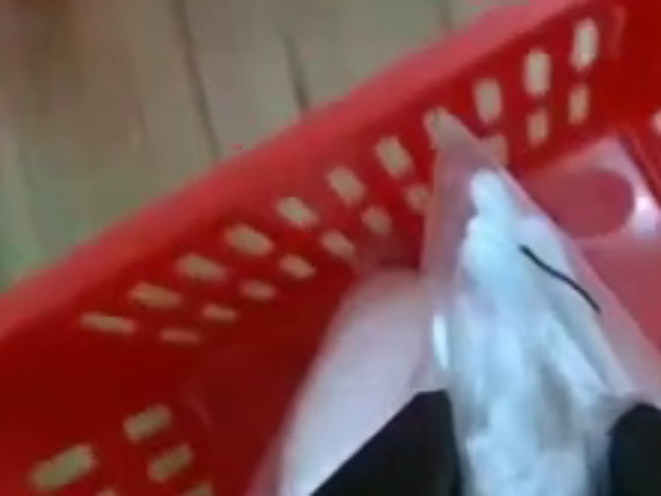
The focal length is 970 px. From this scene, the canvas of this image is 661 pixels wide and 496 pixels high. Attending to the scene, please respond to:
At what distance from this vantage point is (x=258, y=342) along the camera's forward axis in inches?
6.12

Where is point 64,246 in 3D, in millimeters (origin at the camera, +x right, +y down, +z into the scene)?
(-45, 0, 172)

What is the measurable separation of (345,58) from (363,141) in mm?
61

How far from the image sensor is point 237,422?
0.159 metres

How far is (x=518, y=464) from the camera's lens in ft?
0.295

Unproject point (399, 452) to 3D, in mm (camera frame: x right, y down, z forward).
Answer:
(6, 18, 87)

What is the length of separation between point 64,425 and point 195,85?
6.6 centimetres

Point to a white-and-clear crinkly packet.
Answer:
[506, 303]

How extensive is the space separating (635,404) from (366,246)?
1.96 inches

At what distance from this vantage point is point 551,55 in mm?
115

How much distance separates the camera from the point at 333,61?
0.167m

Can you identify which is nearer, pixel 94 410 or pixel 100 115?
pixel 94 410

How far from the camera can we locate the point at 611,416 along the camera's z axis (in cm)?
9.6

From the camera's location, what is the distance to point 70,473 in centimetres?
12.7

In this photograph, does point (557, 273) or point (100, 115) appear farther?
point (100, 115)

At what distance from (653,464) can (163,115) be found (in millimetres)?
112

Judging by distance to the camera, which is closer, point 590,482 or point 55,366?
point 590,482

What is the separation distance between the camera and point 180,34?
6.69 inches
